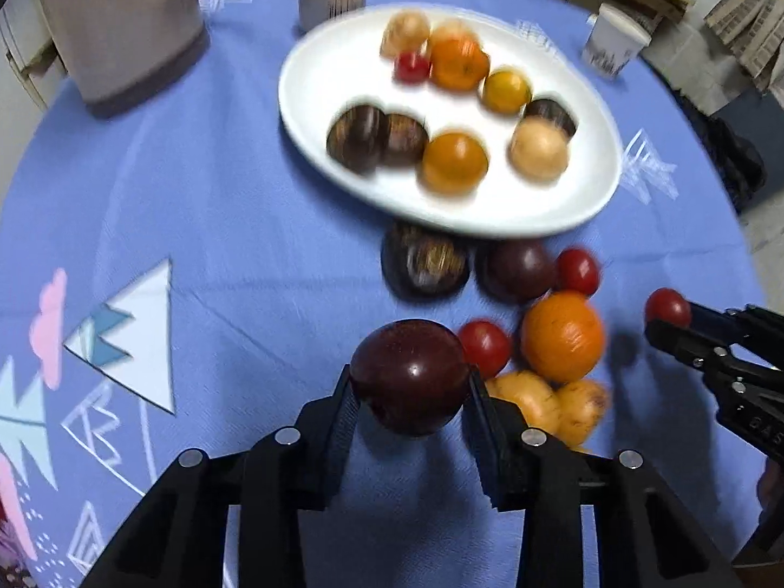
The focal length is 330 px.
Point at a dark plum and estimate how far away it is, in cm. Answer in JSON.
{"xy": [411, 376], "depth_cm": 10.5}
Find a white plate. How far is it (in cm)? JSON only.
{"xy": [324, 84], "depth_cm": 20.8}
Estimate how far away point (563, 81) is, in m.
0.243
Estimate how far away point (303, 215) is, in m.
0.186
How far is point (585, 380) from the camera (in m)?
0.155
